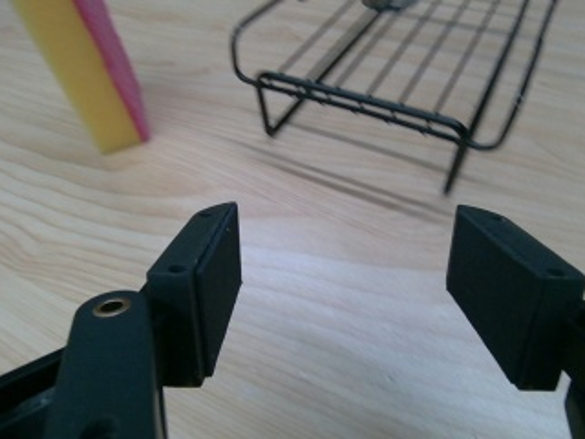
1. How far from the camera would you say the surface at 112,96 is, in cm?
21.7 centimeters.
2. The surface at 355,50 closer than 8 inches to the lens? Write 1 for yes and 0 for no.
0
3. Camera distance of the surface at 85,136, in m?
0.258 meters.
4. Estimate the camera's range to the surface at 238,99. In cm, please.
26.7 centimeters.
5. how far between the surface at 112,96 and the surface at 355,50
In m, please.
0.174 meters.
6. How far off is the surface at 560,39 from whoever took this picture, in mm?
281 millimeters.
